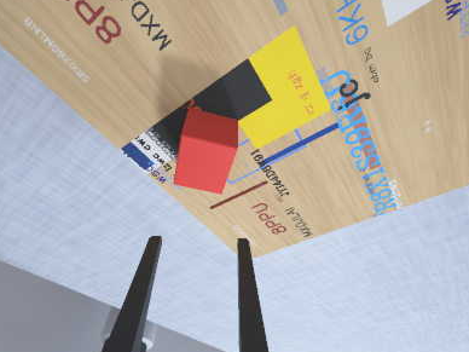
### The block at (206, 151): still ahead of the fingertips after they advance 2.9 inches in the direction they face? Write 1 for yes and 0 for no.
0

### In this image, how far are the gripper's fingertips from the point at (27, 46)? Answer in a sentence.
The distance separating the point at (27, 46) from the fingertips is 5.9 inches.

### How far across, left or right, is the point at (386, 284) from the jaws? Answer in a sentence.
Compared with the fingertips, the point at (386, 284) sits off to the side by 8.3 inches to the right.

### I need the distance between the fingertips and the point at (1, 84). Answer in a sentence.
Distance from the claw tips to the point at (1, 84) is estimated at 6.5 inches.

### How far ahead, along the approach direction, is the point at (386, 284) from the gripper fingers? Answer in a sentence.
The approach-axis offset between the TCP and the point at (386, 284) is 3.3 inches.

